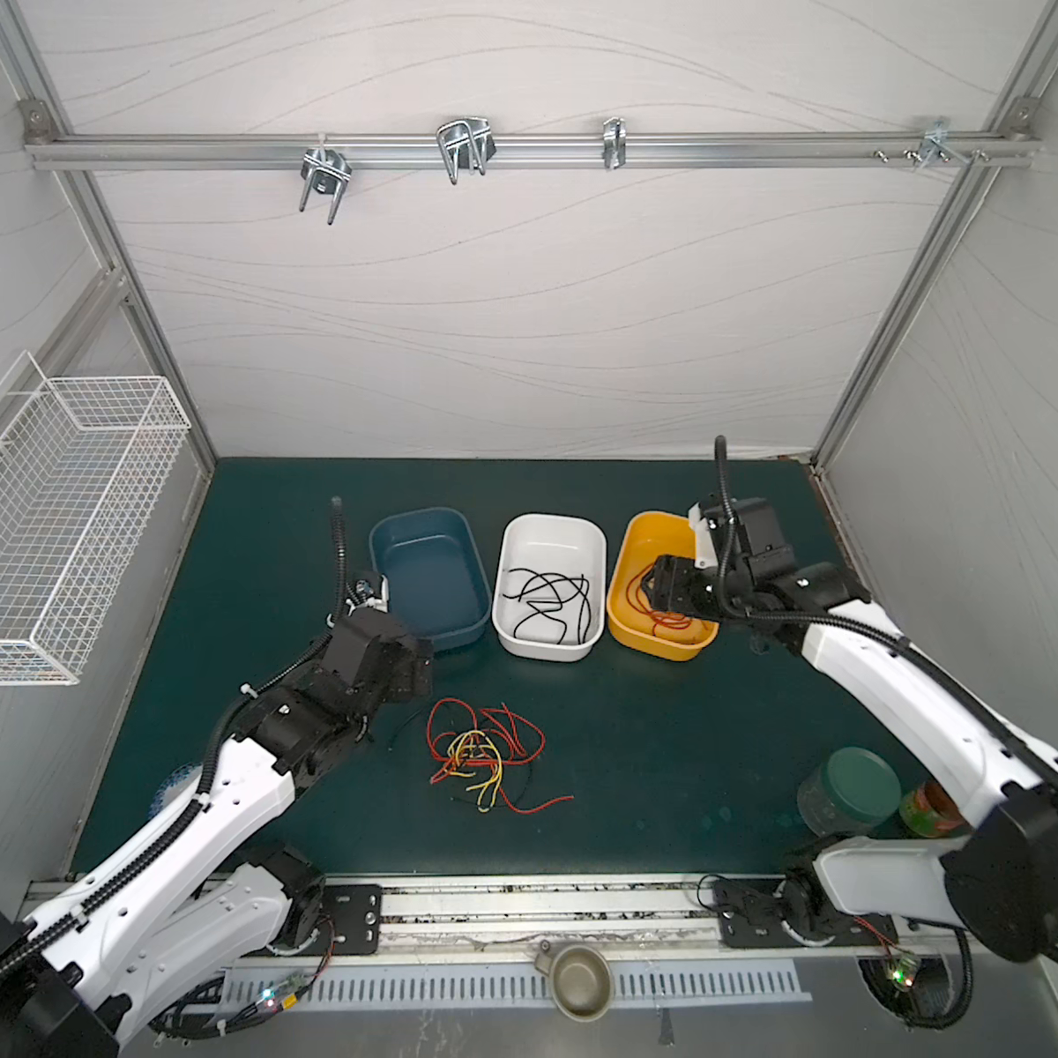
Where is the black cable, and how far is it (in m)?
(546, 593), 1.042 m
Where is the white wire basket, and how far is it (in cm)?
(12, 558), 69.4 cm
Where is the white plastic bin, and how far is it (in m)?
(548, 579), 1.051 m
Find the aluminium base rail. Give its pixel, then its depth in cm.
(761, 914), 74.7 cm
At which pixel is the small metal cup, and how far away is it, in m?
(579, 976), 0.706 m
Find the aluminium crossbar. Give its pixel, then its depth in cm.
(510, 145), 80.4 cm
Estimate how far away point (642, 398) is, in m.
1.19
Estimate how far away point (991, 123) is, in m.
0.82
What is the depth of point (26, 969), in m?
0.44
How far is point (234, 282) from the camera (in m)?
0.98
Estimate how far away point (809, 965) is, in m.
0.72
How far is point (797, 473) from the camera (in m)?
1.25
